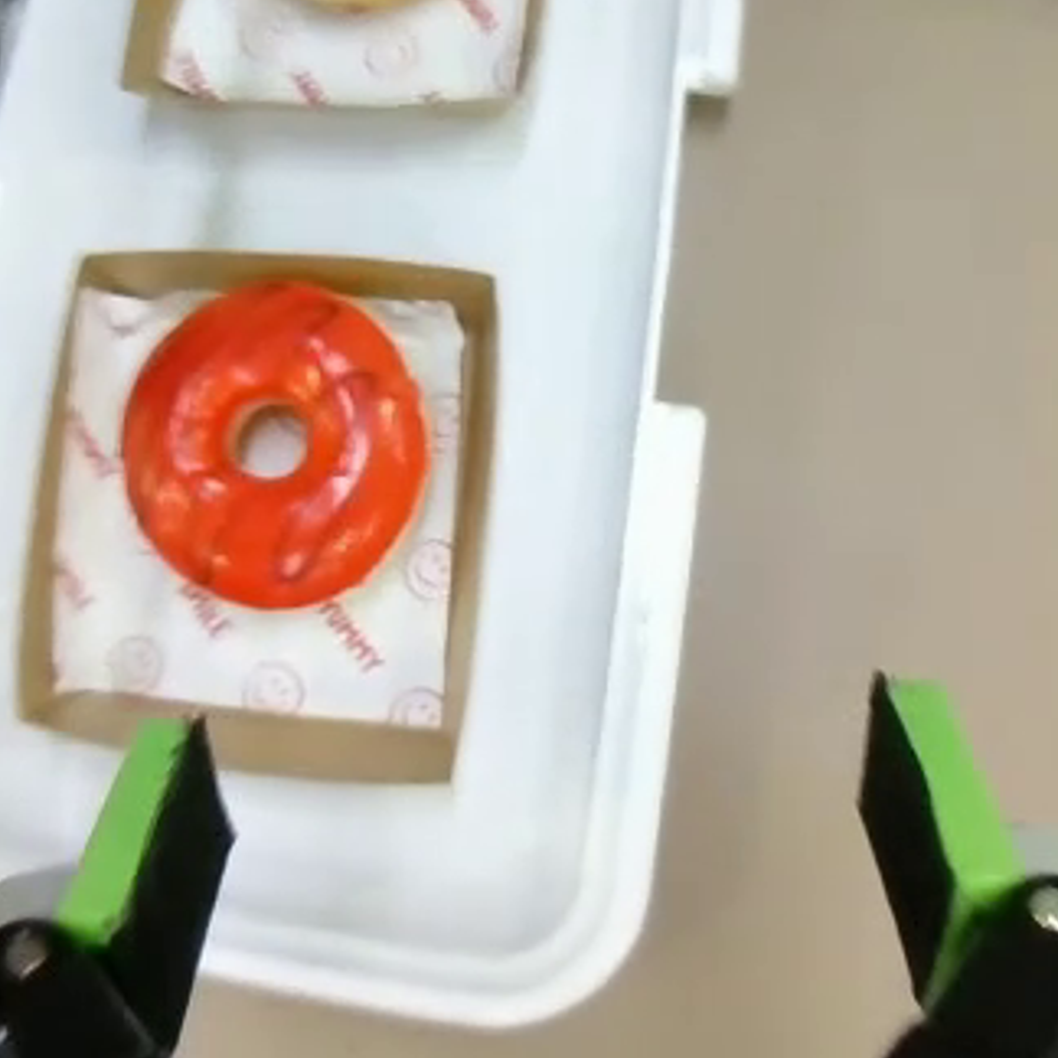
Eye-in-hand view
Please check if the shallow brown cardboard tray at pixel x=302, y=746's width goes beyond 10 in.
nope
